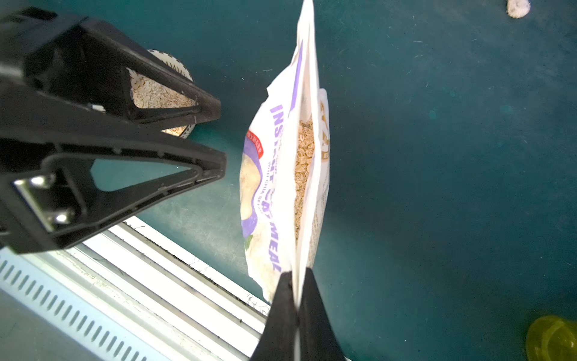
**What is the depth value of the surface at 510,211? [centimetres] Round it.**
30 centimetres

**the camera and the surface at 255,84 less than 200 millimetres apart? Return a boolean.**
false

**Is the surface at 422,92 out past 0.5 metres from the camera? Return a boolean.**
false

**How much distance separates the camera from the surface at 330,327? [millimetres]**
63 millimetres

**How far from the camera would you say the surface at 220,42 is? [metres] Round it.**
0.30 metres

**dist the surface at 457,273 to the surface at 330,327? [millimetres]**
325 millimetres

